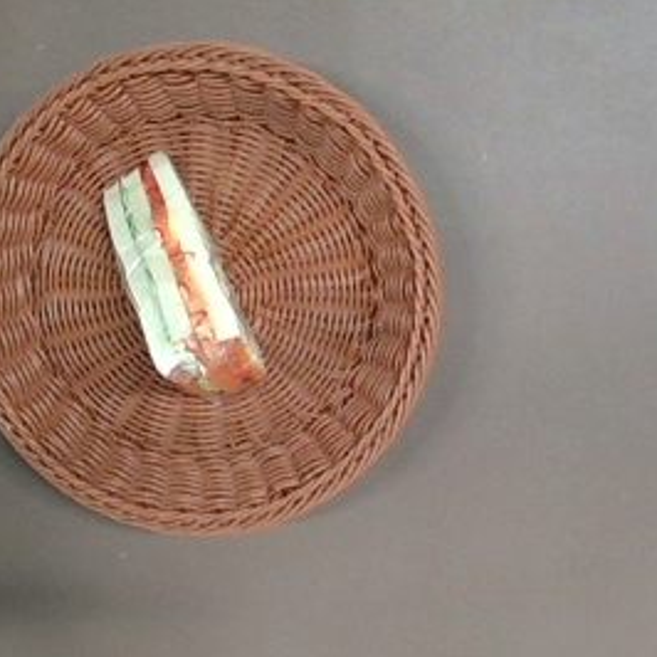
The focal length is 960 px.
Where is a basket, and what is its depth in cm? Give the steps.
Location: (305, 191)
Endpoints: (196, 43), (196, 532)
Span in pixels = 532 − 43 = 489 px
Physical span ≈ 29.2 cm
Depth = focal length × physical span / span in pixels = 960 × 29.2 / 489 = 57.3 cm
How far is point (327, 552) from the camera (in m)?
0.662
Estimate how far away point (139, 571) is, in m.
0.668
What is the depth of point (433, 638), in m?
0.674
